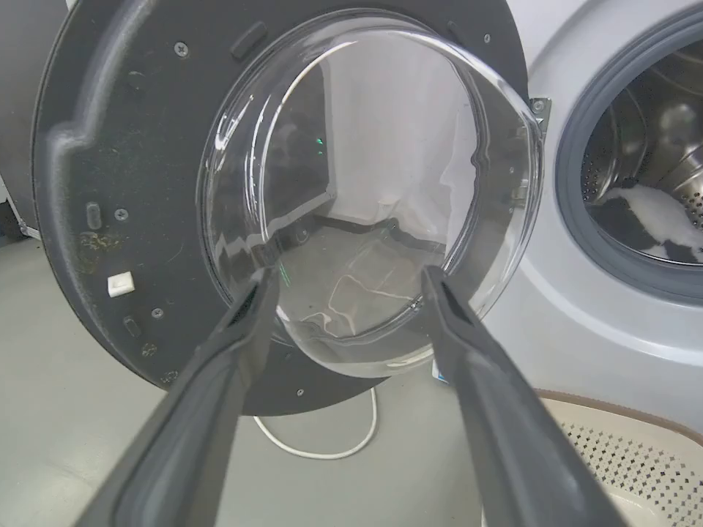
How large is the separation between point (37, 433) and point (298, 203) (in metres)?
0.854

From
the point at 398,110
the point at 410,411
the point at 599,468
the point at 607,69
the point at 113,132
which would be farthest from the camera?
the point at 410,411

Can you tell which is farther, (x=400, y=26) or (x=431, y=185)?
(x=431, y=185)

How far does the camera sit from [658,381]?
1.574ft

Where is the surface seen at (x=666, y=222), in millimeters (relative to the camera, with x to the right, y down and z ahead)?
(525, -67, 571)

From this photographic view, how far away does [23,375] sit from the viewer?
86.3 centimetres

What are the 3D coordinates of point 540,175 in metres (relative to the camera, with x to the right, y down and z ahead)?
(0.161, -0.075, 0.298)

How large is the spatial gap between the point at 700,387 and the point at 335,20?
2.025ft

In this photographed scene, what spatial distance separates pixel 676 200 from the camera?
0.601m

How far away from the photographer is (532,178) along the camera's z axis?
0.303m

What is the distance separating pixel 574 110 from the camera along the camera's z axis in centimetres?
41.4

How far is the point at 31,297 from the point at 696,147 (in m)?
1.867

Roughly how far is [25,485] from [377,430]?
0.637m

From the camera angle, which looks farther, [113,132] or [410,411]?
[410,411]

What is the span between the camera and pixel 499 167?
0.315 m

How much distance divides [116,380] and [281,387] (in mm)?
702

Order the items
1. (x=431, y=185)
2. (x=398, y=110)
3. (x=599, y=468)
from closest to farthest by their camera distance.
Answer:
(x=398, y=110)
(x=431, y=185)
(x=599, y=468)

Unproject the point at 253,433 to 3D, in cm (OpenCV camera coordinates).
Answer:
(-18.6, 32.5, 68.5)

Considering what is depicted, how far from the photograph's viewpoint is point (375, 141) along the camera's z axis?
26.1cm

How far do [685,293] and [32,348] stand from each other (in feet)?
4.613

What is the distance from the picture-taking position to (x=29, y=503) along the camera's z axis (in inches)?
23.21

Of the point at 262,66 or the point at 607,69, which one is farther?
the point at 607,69

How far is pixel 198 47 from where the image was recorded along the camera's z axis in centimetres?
20.7
